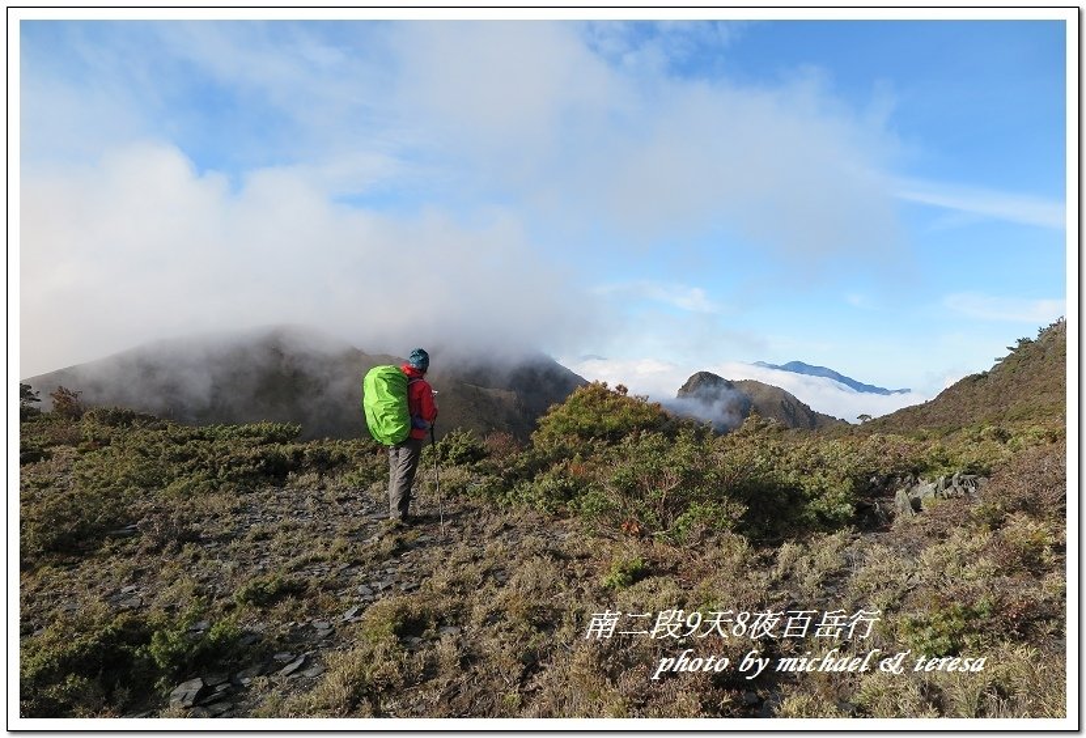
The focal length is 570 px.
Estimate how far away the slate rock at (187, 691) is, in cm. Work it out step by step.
Endpoints: (168, 700), (205, 685)
True size ≈ 33.5 cm
Size in pixels = √((205 - 168)² + (700 - 685)²) = 40 px
Distance from the camera = focal length × true size / size in pixels = 570 × 33.5 / 40 = 477.4 cm
